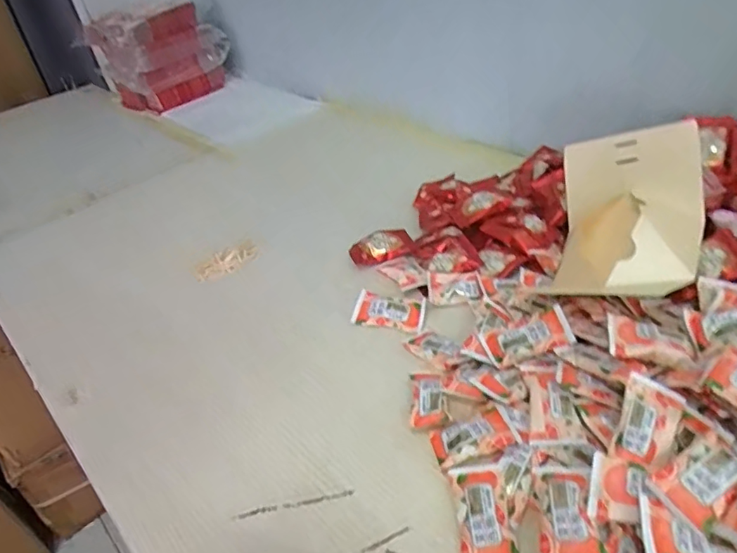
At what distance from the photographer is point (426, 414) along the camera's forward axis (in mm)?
434

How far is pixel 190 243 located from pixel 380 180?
0.465 m

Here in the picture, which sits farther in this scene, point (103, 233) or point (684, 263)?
point (103, 233)

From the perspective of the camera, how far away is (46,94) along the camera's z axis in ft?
4.046

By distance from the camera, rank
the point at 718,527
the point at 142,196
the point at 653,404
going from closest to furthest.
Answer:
the point at 718,527, the point at 653,404, the point at 142,196

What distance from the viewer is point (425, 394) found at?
45.1 centimetres

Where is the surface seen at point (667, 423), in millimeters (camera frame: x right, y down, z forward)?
(201, 99, 354)

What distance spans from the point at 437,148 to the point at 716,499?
1103mm

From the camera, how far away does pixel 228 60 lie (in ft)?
4.062

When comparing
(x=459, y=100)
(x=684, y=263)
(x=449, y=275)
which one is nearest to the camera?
(x=684, y=263)

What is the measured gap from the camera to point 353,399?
473 millimetres

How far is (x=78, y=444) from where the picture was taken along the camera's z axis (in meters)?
0.474

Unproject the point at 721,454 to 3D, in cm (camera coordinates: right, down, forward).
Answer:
(22.3, 11.3, 33.2)

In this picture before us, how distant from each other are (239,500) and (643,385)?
312 mm

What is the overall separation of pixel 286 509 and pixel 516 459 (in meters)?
0.177

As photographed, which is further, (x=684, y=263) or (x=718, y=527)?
(x=684, y=263)

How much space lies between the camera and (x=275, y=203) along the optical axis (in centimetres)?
117.9

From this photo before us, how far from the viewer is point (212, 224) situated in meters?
1.081

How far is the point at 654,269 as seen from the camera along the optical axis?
0.459m

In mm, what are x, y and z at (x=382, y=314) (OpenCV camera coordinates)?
(15, 40, 543)

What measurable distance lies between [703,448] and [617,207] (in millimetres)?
269

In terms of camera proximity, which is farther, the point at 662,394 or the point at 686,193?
the point at 686,193

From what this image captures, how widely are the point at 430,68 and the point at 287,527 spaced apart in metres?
1.312
